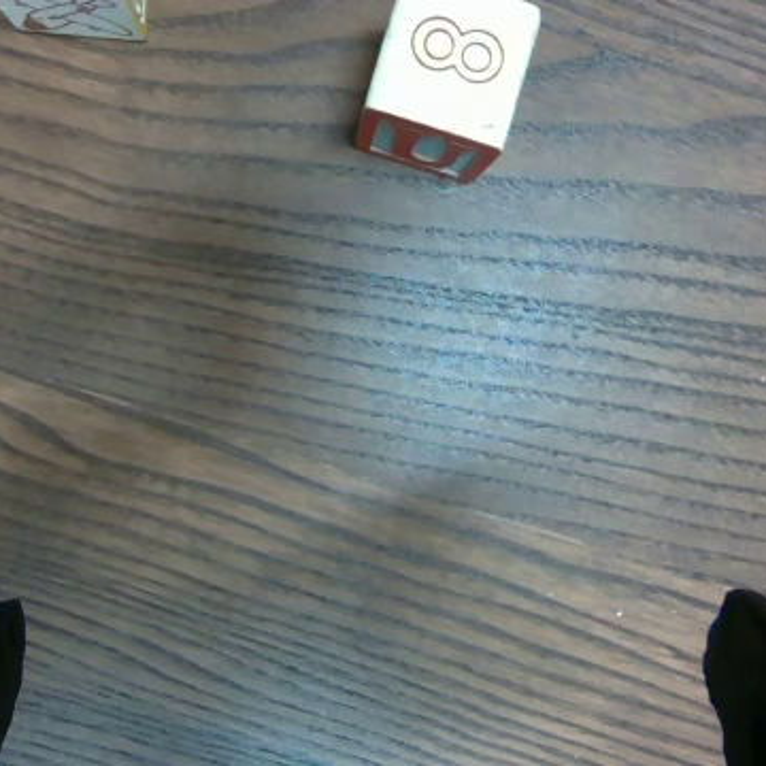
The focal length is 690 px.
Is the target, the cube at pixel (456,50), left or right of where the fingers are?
Right
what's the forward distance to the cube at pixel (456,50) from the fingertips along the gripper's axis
87 mm
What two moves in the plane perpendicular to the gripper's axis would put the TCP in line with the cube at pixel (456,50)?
Right by 25 mm and up by 72 mm
